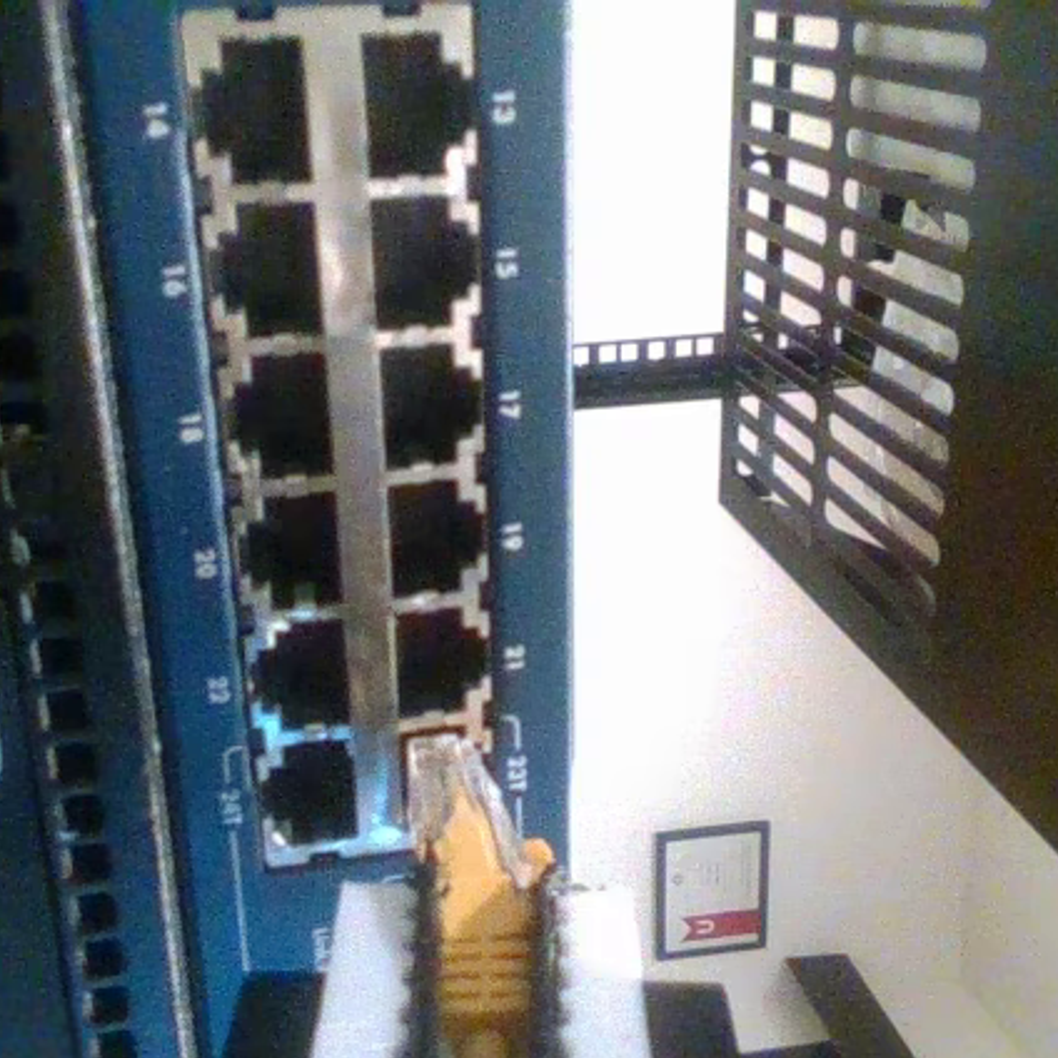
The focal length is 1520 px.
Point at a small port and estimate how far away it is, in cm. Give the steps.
Position in the image: (435, 522)
Edge pixels: (434, 482), (439, 589)
Apparent size = sqrt((439 - 434)^2 + (589 - 482)^2) = 107 px
True size ≈ 1.1 cm
Depth = focal length * true size / apparent size = 1520 * 1.1 / 107 = 15.6 cm
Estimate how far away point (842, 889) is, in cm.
360.5
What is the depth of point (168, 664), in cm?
15.4
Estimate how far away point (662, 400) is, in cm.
90.8
